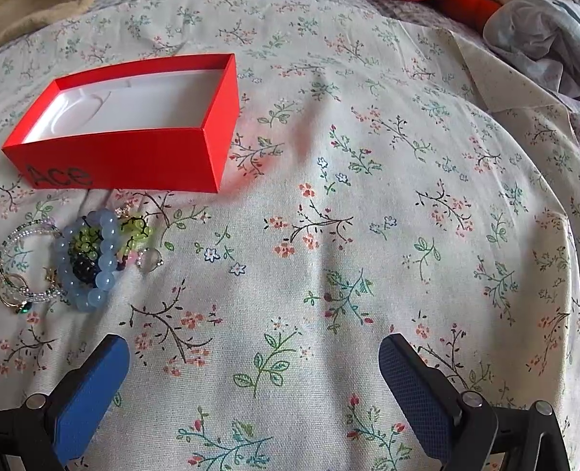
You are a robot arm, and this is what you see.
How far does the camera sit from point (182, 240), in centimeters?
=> Depth: 17.1 cm.
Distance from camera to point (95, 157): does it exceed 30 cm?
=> no
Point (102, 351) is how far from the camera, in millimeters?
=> 79 mm.
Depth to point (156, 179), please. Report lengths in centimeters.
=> Close to 18.3 cm.
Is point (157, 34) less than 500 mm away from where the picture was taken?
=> yes
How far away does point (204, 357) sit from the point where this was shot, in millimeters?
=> 135 mm, roughly.
